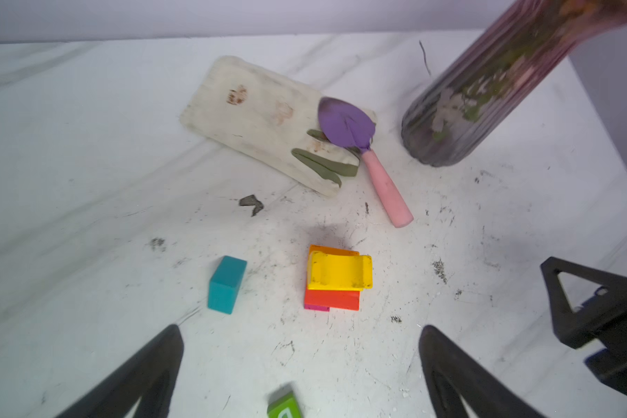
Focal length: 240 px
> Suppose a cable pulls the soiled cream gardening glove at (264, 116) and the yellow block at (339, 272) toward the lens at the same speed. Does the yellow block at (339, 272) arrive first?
Yes
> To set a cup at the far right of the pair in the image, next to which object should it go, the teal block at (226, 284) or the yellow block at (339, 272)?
The yellow block
